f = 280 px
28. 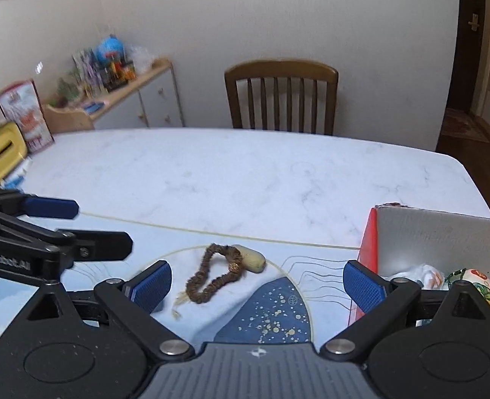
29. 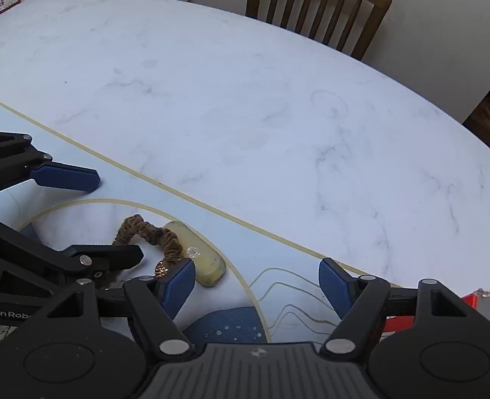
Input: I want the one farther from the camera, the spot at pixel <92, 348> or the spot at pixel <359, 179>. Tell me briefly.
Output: The spot at pixel <359, 179> is the farther one.
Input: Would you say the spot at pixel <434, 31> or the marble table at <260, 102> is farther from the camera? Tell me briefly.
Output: Farther: the spot at pixel <434, 31>
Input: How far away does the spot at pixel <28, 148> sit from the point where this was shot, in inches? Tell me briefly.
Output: It's roughly 6.4 inches from the lens.
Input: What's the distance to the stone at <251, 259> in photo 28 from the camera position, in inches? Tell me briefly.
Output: Around 13.3 inches.
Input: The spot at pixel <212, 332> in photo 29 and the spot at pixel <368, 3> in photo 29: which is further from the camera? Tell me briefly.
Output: The farther one is the spot at pixel <368, 3> in photo 29.
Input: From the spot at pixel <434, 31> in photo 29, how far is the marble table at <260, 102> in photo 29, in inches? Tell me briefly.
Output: About 36.6 inches.
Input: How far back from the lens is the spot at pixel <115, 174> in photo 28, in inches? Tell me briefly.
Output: It's about 21.9 inches away.
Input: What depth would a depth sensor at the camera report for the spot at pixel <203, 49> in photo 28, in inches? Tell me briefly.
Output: Its depth is about 45.0 inches.
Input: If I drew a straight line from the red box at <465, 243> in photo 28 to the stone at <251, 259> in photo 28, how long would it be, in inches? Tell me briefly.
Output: About 10.0 inches, straight-line.
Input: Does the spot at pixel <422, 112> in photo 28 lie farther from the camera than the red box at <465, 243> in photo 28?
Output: Yes
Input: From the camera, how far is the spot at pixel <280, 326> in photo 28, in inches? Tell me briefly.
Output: About 11.2 inches.
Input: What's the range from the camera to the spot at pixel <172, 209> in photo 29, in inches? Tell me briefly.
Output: About 8.3 inches from the camera.
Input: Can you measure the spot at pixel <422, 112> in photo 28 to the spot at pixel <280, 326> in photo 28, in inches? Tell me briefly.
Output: About 48.5 inches.
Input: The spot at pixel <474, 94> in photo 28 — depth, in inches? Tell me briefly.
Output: Close to 82.3 inches.
